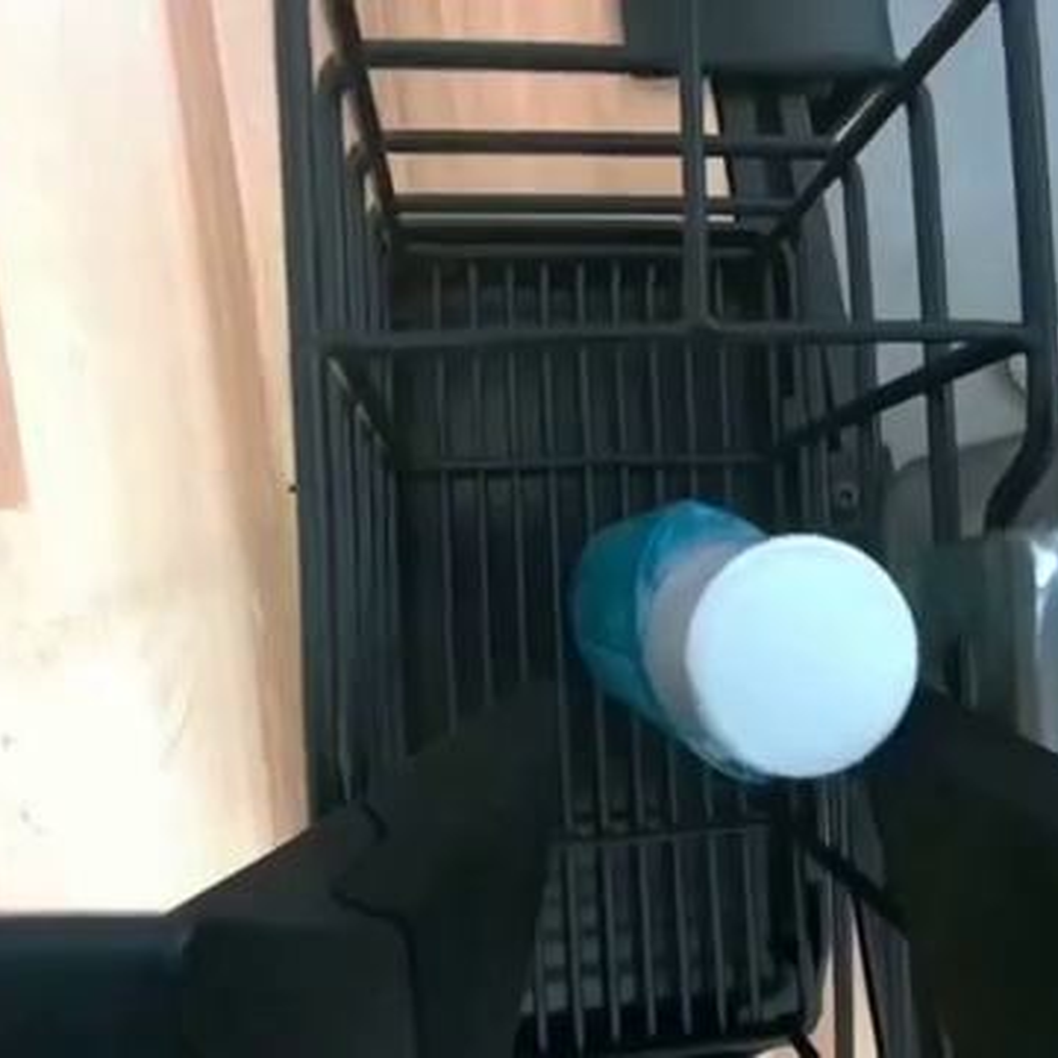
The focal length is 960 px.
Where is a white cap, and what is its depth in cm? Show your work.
Pixel: (789, 689)
Edge pixels: (692, 585), (898, 722)
Span in the image = √((898 - 692)² + (722 - 585)²) = 247 px
Actual span ≈ 2.2 cm
Depth = focal length · actual span / span in the image = 960 · 2.2 / 247 = 8.6 cm
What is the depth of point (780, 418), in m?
0.188
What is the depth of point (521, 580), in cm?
17.9
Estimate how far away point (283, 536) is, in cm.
17.5
